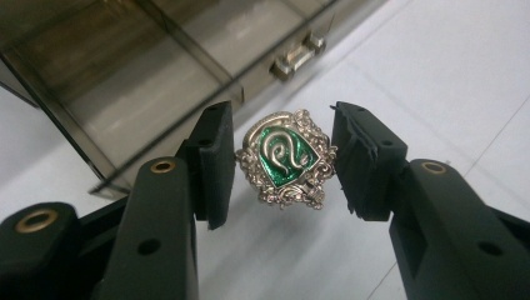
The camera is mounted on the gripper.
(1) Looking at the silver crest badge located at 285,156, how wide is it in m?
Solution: 0.030 m
